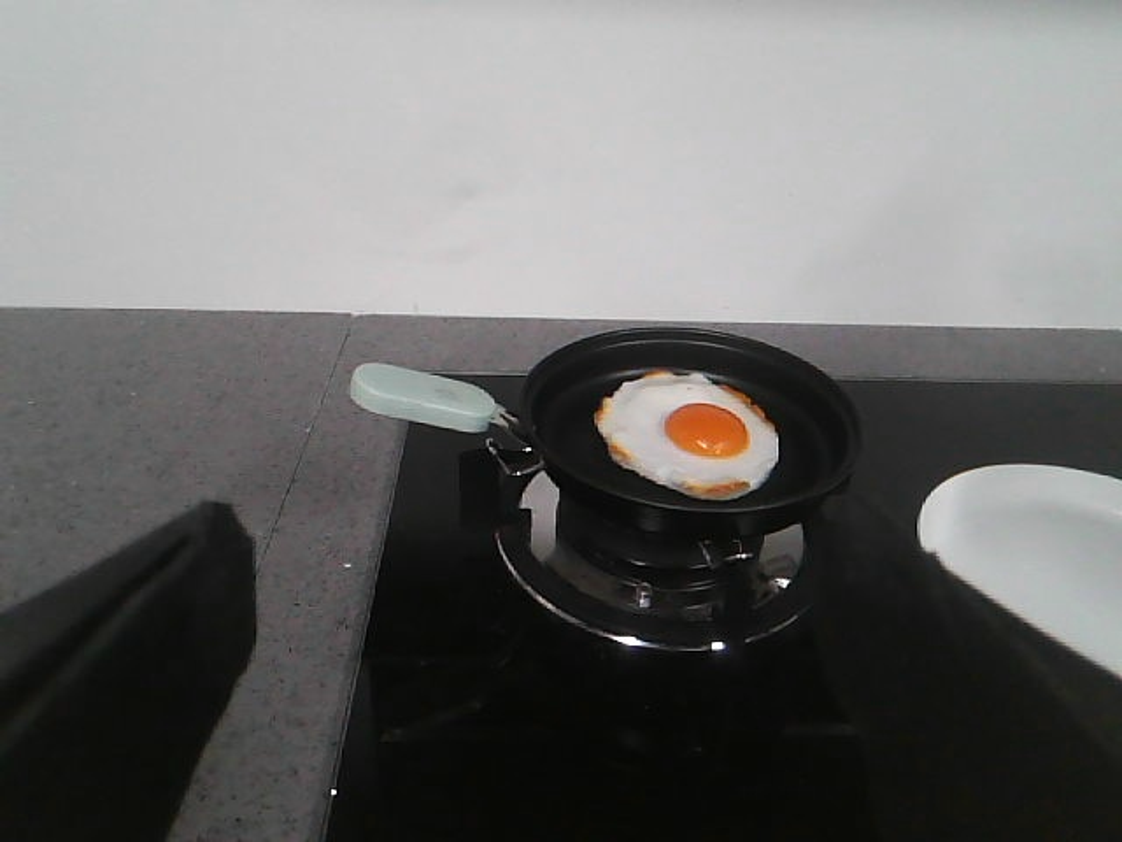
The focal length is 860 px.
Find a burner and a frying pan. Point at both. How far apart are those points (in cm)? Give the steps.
Burner: pixel (637, 588), depth ≈ 41.4 cm
Frying pan: pixel (809, 407), depth ≈ 45.1 cm
Offset across the image ≈ 12.7 cm
Depth offset = 45.1 - 41.4 = 3.7 cm
Distance = √(offset across the image² + depth offset²) = √(12.7² + 3.7²) = 13.2 cm
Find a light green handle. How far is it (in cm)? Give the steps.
Location: (388, 390)
Opposite edges: (350, 382), (494, 413)
Size in pixels = √((494 - 350)² + (413 - 382)²) = 147 px
Real size ≈ 6.4 cm
Distance from the camera = focal length × real size / size in pixels = 860 × 6.4 / 147 = 37.4 cm
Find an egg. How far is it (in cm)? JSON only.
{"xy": [684, 430], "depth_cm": 42.1}
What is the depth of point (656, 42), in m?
0.595
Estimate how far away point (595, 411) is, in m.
0.453
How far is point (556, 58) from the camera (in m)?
0.599
